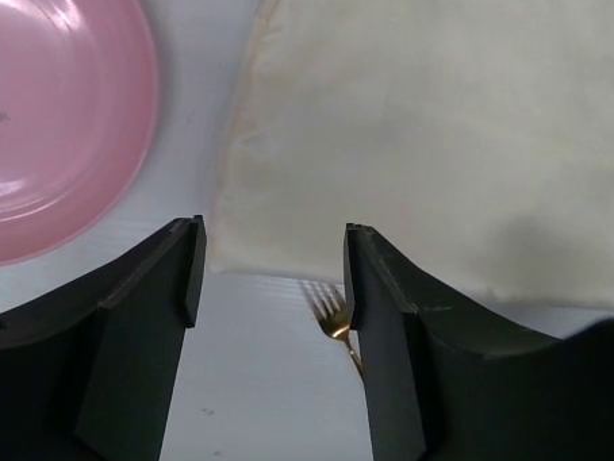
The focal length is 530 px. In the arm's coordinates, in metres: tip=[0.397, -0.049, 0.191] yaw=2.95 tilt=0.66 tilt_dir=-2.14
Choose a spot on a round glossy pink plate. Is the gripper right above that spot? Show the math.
Round glossy pink plate: pixel (8, 65)
Going straight down, the gripper lands at: (200, 124)
Offset right in the picture: about -0.099 m
Offset up in the picture: about 0.036 m
Picture right, in the arm's axes = (cos(yaw), sin(yaw)) = (cos(2.95), sin(2.95)) = (-0.982, 0.190)
Picture up, in the arm's axes = (-sin(yaw), cos(yaw)) = (-0.190, -0.982)
Move = offset right * picture right + offset up * picture up = -0.099 * (-0.982, 0.190) + 0.036 * (-0.190, -0.982) = (0.090, -0.054) m
Target = tip + move = (0.397, -0.049) + (0.090, -0.054) = (0.487, -0.103) m
Length of the move = sqrt(0.090^2 + (-0.054)^2) = 0.105 m
Lined up (within 0.02 m)? 0.105 >= 0.02, so no
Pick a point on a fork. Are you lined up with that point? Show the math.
Fork: pixel (326, 302)
Going straight down, the gripper lands at: (200, 124)
Offset right in the picture: about 0.084 m
Offset up in the picture: about -0.131 m
Picture right, in the arm's axes = (cos(yaw), sin(yaw)) = (cos(2.95), sin(2.95)) = (-0.982, 0.190)
Picture up, in the arm's axes = (-sin(yaw), cos(yaw)) = (-0.190, -0.982)
Move = offset right * picture right + offset up * picture up = 0.084 * (-0.982, 0.190) + (-0.131) * (-0.190, -0.982) = (-0.058, 0.145) m
Target = tip + move = (0.397, -0.049) + (-0.058, 0.145) = (0.339, 0.096) m
Length of the move = sqrt((-0.058)^2 + 0.145^2) = 0.156 m
Lined up (within 0.02 m)? 0.156 >= 0.02, so no
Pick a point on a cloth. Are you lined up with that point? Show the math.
Cloth: pixel (483, 75)
Going straight down, the gripper lands at: (200, 124)
Offset right in the picture: about 0.184 m
Offset up in the picture: about 0.027 m
Picture right, in the arm's axes = (cos(yaw), sin(yaw)) = (cos(2.95), sin(2.95)) = (-0.982, 0.190)
Picture up, in the arm's axes = (-sin(yaw), cos(yaw)) = (-0.190, -0.982)
Move = offset right * picture right + offset up * picture up = 0.184 * (-0.982, 0.190) + 0.027 * (-0.190, -0.982) = (-0.186, 0.008) m
Target = tip + move = (0.397, -0.049) + (-0.186, 0.008) = (0.211, -0.041) m
Length of the move = sqrt((-0.186)^2 + 0.008^2) = 0.186 m
Lined up (within 0.02 m)? 0.186 >= 0.02, so no
